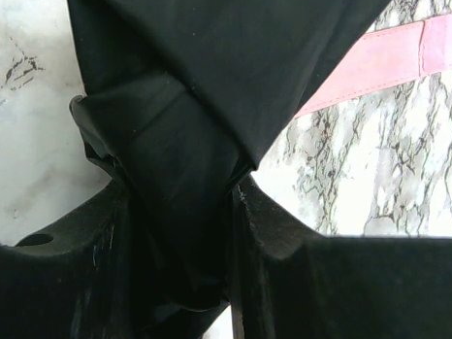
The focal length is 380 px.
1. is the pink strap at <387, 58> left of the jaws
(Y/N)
N
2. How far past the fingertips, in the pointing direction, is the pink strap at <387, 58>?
0.064 m
